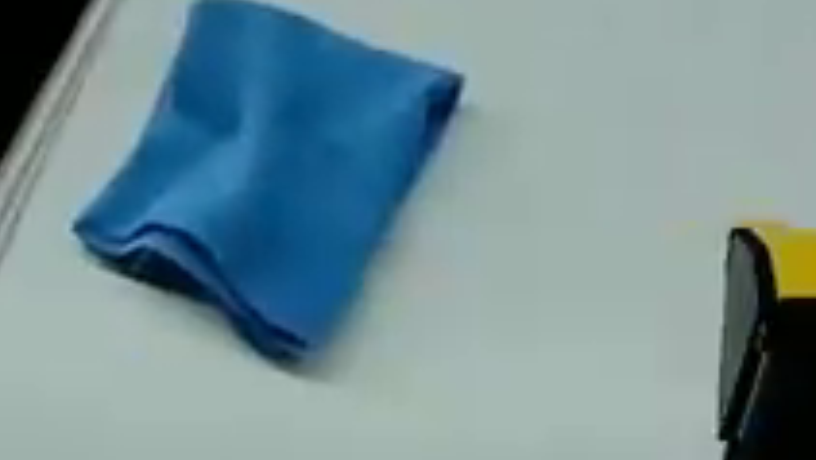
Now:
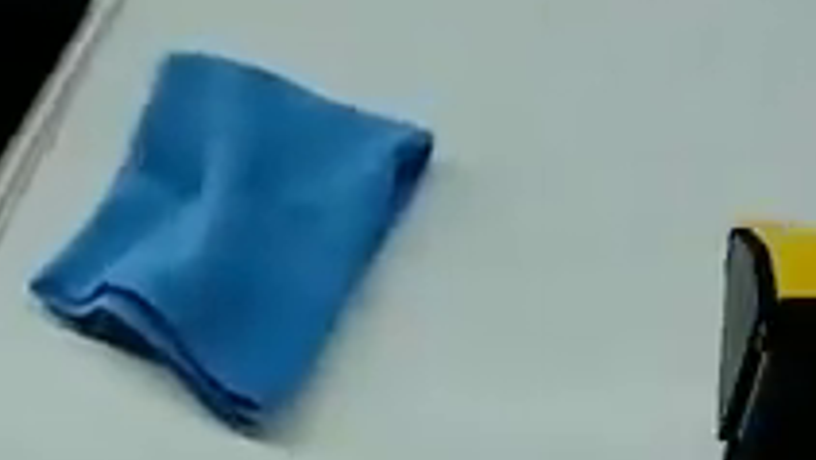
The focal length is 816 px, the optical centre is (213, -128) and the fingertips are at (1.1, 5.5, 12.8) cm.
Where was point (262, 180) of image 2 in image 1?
[300, 118]
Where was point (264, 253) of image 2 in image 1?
[302, 191]
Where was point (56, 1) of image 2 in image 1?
out of view
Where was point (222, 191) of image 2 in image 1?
[259, 130]
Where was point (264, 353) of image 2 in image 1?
[305, 289]
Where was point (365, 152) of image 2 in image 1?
[396, 93]
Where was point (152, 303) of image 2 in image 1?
[199, 239]
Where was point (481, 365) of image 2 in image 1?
[510, 304]
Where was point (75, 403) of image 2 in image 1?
[116, 344]
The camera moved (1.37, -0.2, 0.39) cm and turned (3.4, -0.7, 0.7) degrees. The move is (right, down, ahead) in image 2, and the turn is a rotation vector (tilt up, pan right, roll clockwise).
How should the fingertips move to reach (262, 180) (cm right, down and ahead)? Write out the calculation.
Match in image 1: (300, 118)
Lens distortion: small
With the camera's turn undone = (300, 118) rotated by (-3.4, 0.7, -0.7) degrees = (315, 171)
Parallax in x = 315 - 262 = 53 px
Pixels from centre = 315 - 213 = 102 px
Depth = (focal length * move right - pixels from centre * move ahead) / parallax = (816 * 1.37 - 102 * 0.39) / 53 = (1117.92 - 39.78) / 53 = 1078.14 / 53 = 20.3 cm
Right of the camera: about 1.3 cm
Down from the camera: about 8.1 cm
Offset = (right, down, depth) - fingertips = (1.3, 8.1, 20.3) - (1.1, 5.5, 12.8) = (0.2, 2.6, 7.5) cm
Between the fingers? no
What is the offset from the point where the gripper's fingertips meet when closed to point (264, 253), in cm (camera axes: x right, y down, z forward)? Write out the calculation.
Match in image 1: (302, 191)
Lens distortion: significant, but it mostly cancels in the depth
With the camera's turn undone = (302, 191) rotated by (-3.4, 0.7, -0.7) degrees = (319, 248)
Parallax in x = 319 - 264 = 55 px
Pixels from centre = 319 - 213 = 106 px
Depth = (focal length * move right - pixels from centre * move ahead) / parallax = (816 * 1.37 - 106 * 0.39) / 55 = (1117.92 - 41.34) / 55 = 1076.58 / 55 = 19.6 cm
Right of the camera: about 1.3 cm
Down from the camera: about 9.9 cm
Offset = (right, down, depth) - fingertips = (1.3, 9.9, 19.6) - (1.1, 5.5, 12.8) = (0.2, 4.4, 6.8) cm
Between the fingers? no
